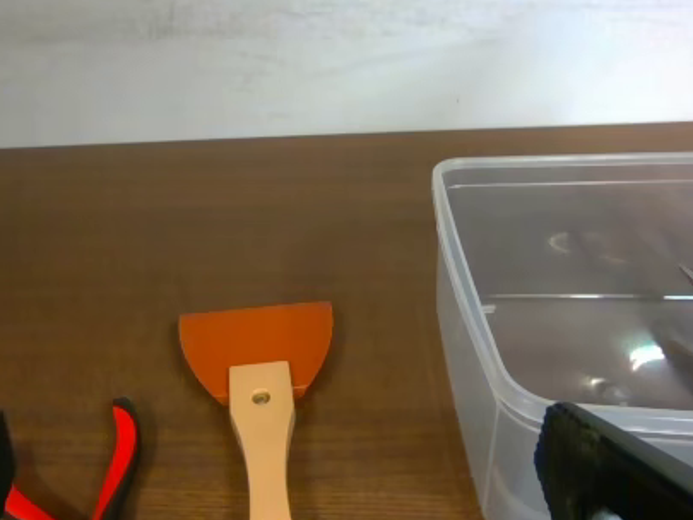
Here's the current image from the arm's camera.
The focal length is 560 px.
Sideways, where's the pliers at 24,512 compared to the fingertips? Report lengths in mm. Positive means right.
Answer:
-116
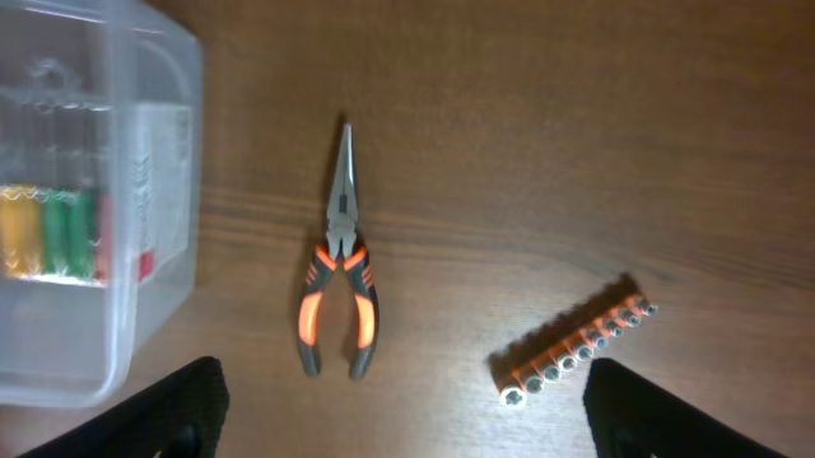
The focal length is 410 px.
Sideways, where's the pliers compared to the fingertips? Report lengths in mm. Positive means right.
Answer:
-38
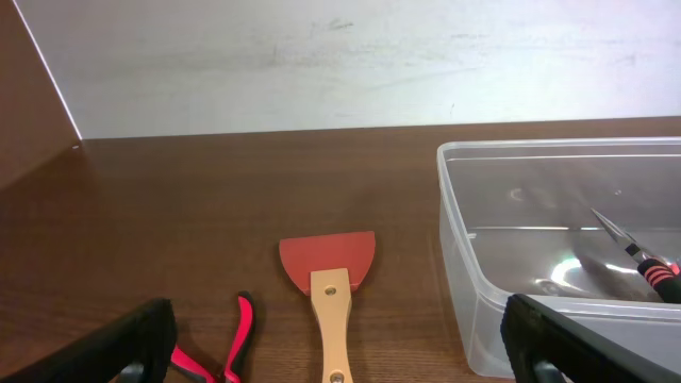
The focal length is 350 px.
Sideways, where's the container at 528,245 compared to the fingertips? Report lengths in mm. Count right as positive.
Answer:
+188
